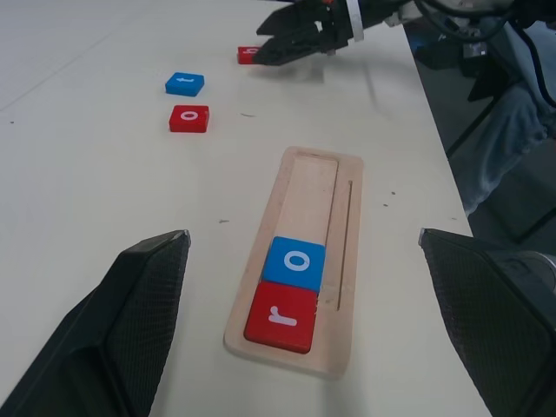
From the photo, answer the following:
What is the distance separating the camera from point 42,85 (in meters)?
0.326

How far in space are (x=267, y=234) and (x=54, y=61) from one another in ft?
1.092

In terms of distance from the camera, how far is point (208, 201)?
0.232 m

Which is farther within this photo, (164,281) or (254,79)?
(254,79)

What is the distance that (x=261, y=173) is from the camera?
0.840ft

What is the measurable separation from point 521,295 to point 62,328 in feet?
0.277

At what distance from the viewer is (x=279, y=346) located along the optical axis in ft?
0.524

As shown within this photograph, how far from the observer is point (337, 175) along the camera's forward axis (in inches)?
9.98

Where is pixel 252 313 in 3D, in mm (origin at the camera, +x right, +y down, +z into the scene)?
(-13, 51, 168)

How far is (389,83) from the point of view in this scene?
37.3 centimetres

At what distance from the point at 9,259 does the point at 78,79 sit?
0.223m

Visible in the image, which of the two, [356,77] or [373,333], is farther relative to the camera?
[356,77]

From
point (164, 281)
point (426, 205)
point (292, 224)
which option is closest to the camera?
point (164, 281)

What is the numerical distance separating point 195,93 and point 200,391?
0.265 meters

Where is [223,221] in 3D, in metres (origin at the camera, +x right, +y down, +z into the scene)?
(-0.035, 0.008, 0.220)

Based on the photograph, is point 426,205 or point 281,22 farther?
point 281,22

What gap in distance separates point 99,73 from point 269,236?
279 mm

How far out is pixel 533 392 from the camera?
0.060m

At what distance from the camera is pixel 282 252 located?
194 millimetres

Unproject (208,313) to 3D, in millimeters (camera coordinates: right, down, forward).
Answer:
(-36, 54, 177)

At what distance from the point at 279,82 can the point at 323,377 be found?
0.293m

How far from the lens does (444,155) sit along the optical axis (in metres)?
0.288

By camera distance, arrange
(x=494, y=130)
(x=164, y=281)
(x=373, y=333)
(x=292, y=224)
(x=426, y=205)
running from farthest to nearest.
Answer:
(x=494, y=130), (x=426, y=205), (x=292, y=224), (x=373, y=333), (x=164, y=281)
